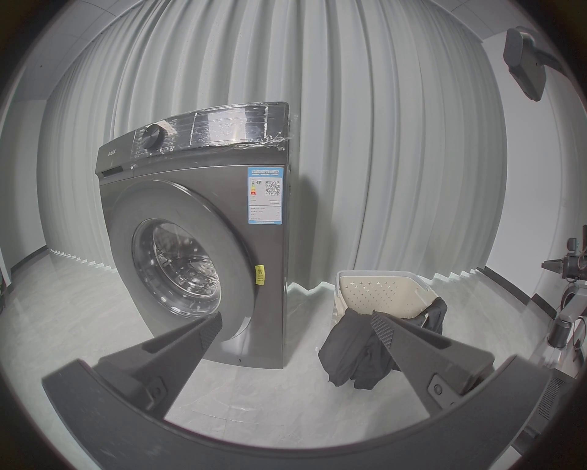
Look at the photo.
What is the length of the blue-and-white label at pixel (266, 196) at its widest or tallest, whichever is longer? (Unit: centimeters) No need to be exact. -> 11
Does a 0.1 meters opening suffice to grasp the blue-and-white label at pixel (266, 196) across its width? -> yes
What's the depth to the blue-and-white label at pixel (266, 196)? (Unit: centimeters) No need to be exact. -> 30
